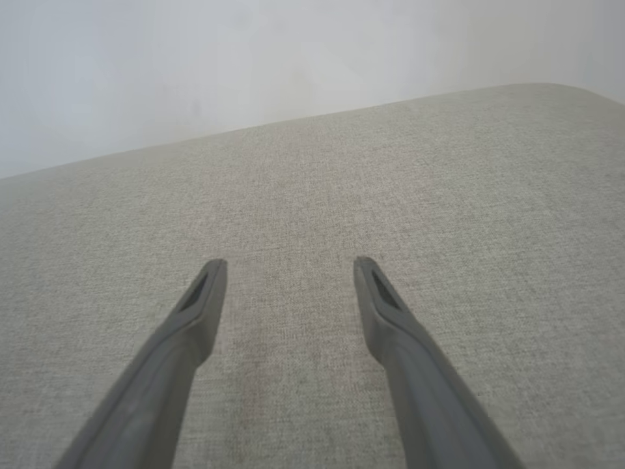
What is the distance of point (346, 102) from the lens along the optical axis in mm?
532

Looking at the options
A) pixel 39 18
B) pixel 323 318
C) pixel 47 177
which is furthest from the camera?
pixel 39 18

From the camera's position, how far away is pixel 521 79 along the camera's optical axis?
1.721 feet

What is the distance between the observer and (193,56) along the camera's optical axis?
48.3cm

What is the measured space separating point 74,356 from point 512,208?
0.24m

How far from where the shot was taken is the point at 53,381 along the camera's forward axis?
0.13 m

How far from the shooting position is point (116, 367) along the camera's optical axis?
133 mm

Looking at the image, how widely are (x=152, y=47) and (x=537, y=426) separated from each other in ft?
1.93

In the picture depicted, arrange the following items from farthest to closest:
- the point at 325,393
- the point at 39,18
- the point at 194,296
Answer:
1. the point at 39,18
2. the point at 325,393
3. the point at 194,296

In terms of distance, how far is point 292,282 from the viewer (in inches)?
6.22

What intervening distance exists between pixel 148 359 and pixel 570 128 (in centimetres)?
32.4

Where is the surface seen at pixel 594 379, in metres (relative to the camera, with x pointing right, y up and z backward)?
(0.102, -0.052, -0.110)

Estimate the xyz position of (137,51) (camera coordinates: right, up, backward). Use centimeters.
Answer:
(-25.7, 27.0, -47.4)

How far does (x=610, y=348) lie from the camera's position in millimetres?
117

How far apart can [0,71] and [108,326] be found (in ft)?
1.89

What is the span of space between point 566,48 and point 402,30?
25.9 cm

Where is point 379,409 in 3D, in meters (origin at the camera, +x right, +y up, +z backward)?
(0.024, -0.063, -0.111)

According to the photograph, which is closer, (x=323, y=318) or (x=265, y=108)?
(x=323, y=318)

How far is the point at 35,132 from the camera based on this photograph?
520 millimetres

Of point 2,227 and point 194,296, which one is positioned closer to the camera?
point 194,296

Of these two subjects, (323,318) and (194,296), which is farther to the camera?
(323,318)

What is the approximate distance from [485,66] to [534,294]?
501 mm

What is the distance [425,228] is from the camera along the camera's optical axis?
0.18 metres
